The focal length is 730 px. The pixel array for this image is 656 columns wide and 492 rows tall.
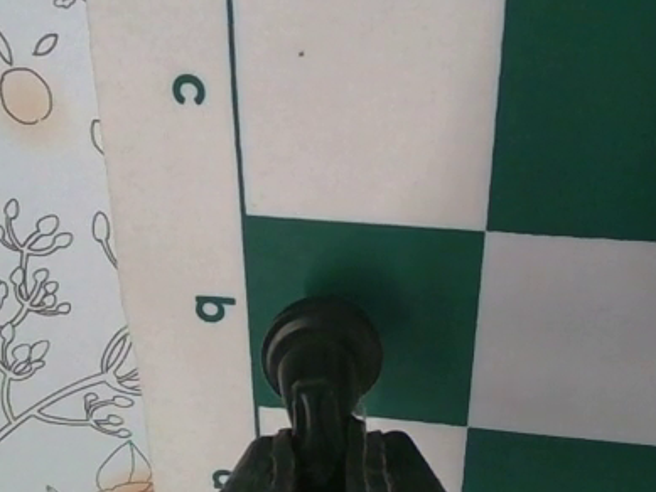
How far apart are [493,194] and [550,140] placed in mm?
11

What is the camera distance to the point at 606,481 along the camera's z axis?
0.125m

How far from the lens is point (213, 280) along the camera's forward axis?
0.119 m

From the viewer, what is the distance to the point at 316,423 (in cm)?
9.4

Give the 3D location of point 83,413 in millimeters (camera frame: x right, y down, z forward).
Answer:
(-47, 32, 139)

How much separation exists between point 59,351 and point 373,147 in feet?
0.234

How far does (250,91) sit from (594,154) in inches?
1.92

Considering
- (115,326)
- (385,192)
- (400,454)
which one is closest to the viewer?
(400,454)

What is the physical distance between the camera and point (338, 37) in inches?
3.84

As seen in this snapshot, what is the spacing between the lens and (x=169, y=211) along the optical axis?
0.114 m

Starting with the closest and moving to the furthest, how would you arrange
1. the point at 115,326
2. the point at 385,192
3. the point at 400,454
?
1. the point at 400,454
2. the point at 385,192
3. the point at 115,326

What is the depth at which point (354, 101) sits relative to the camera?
3.98 inches

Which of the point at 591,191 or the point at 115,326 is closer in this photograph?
the point at 591,191

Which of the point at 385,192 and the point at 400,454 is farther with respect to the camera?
the point at 385,192

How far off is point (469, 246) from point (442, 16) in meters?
0.034

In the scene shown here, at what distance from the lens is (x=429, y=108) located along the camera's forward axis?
3.94 inches

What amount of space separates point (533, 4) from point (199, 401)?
8.7 cm

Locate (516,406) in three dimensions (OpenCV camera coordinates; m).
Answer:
(0.031, 0.026, 0.120)

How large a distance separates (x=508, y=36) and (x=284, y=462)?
0.198ft

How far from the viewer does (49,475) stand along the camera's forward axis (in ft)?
0.489

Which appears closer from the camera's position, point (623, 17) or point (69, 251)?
point (623, 17)

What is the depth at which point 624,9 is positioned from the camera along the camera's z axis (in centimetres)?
9.0

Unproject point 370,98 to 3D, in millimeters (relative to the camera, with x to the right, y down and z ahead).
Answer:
(6, -21, 101)
